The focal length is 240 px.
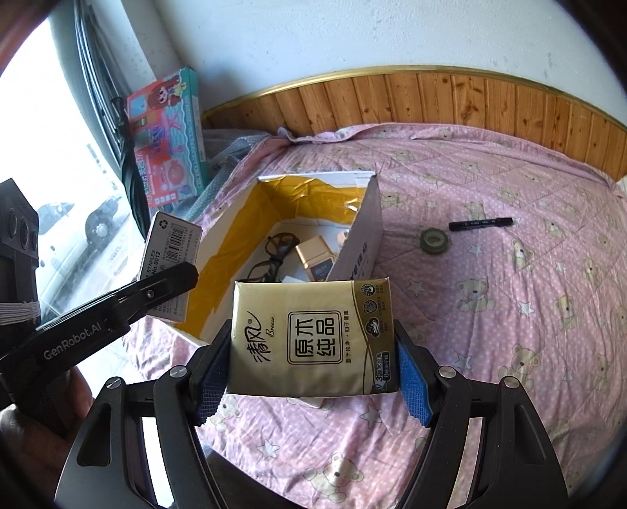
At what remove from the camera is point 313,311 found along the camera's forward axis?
100 mm

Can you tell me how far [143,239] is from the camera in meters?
0.620

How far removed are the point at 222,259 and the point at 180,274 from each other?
0.254m

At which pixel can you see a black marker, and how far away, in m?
(481,223), 0.338 m

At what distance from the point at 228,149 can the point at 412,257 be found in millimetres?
662

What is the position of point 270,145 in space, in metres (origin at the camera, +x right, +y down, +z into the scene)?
(-0.127, -0.363, 0.701)

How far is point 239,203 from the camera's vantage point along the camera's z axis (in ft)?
1.311

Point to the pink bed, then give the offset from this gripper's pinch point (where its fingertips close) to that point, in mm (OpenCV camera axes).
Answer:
(510, 313), offset (271, 38, 110)

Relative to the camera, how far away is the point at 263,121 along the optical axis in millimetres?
768

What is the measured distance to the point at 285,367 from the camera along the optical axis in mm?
90

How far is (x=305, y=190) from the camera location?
0.402 meters

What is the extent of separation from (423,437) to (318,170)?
0.577m

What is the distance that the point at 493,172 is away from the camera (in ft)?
1.385

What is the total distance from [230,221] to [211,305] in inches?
5.63

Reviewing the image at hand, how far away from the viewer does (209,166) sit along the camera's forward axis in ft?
2.429

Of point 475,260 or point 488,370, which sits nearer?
point 488,370

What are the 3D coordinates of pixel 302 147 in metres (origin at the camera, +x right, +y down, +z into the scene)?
(-0.027, -0.360, 0.721)

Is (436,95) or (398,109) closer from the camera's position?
(436,95)

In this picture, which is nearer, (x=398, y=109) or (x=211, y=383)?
(x=211, y=383)

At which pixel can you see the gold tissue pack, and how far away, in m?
(312, 339), 0.095 m

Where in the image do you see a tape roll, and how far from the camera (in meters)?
[433, 240], 0.360 meters
